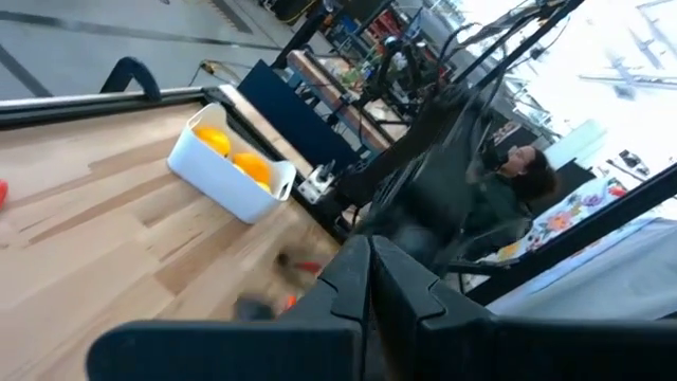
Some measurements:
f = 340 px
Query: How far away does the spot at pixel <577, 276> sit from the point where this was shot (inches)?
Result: 104.4
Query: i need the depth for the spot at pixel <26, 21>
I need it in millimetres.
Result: 1755
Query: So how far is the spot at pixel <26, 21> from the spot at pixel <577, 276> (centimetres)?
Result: 389.5
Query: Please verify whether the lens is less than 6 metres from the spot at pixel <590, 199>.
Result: yes
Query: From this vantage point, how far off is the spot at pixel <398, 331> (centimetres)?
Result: 7.3
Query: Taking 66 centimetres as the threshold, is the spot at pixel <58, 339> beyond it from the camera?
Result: no
